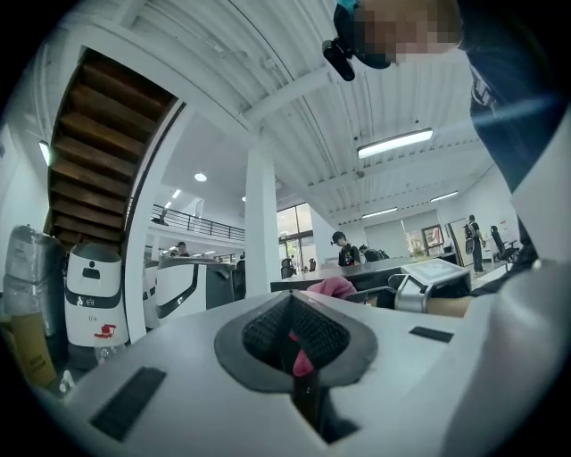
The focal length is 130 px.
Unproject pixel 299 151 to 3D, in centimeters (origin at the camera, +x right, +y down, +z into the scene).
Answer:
(16.9, -115.8, 196.2)

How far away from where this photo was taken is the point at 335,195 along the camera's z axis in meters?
3.367

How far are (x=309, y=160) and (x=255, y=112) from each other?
1.234m

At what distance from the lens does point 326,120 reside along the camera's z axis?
145.6 cm

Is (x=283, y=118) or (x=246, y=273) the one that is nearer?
(x=246, y=273)

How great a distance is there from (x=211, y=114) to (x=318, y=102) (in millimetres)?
1174

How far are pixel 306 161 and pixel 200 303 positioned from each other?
2.389 m

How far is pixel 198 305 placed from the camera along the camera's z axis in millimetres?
864

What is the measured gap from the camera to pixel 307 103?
4.019 feet

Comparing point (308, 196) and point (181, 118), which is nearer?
point (181, 118)

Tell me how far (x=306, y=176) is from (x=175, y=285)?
101.60 inches

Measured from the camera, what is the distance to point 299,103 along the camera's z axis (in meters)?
1.223

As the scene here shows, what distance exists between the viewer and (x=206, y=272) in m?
1.017

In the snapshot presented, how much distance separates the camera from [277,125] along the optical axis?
58.95 inches

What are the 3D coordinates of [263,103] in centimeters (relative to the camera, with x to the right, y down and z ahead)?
(-25.6, -124.5, 109.8)

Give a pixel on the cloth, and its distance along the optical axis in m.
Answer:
(335, 288), 0.171 m

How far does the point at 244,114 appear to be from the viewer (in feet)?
3.893

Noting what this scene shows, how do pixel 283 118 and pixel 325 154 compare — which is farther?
pixel 325 154
